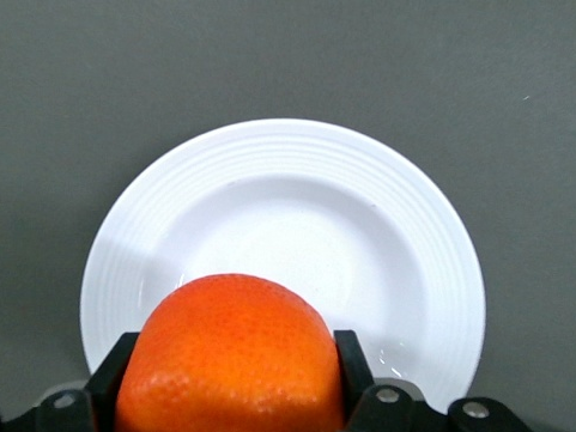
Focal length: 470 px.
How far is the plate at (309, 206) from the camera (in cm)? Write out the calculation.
Actual span ≈ 20.7 cm
Edges: (97, 234), (480, 277)
Span in pixels = √((480 − 97)² + (277 − 234)²) = 385 px
Depth = focal length × actual span ÷ span in pixels = 470 × 20.7 ÷ 385 = 25.3 cm
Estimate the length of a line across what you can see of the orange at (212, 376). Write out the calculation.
Actual span ≈ 5.7 cm
Edges: (125, 376), (339, 376)
Span in pixels = 339 − 125 = 214 px
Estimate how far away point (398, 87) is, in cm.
27.1
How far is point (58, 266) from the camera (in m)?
0.286
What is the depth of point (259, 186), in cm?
25.7
